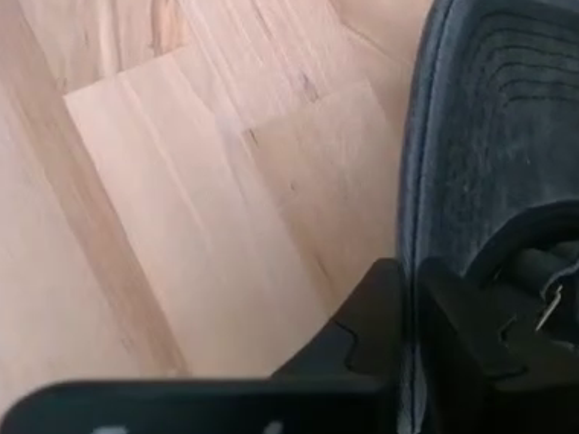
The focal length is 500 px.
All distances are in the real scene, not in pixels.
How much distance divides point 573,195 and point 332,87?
9.7 centimetres

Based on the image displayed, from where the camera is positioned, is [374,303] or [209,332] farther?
[209,332]

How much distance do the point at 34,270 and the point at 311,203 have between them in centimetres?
9.2

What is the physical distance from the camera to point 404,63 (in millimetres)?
177

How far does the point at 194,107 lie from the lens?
0.177 m

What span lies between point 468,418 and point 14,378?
15.5cm

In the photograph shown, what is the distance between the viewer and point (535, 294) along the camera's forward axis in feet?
0.518

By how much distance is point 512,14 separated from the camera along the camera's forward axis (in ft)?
0.519

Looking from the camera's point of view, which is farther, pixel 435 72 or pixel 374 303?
pixel 435 72

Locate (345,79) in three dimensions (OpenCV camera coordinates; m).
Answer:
(0.021, -0.050, 0.177)

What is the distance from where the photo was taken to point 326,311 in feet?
0.571

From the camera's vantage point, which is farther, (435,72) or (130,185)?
(130,185)

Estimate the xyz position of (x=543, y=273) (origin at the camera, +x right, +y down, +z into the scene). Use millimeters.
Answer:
(87, 20, 159)

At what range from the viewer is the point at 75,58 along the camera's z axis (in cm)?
17.6

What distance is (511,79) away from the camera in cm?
16.3

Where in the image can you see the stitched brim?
(559, 89)

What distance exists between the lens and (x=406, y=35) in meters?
0.177

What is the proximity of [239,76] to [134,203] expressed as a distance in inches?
2.21
